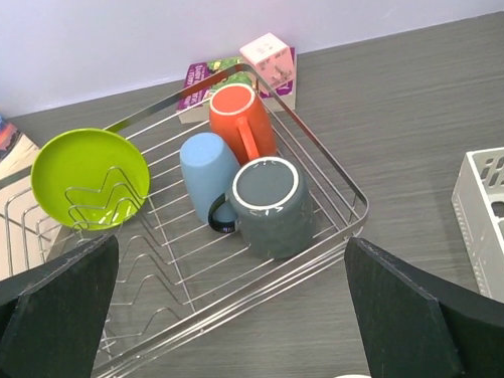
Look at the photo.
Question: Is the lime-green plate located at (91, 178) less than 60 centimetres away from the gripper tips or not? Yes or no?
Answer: Yes

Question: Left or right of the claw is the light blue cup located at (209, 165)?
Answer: Left

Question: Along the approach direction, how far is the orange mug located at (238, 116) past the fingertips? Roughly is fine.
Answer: 29 centimetres

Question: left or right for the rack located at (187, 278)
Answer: Left

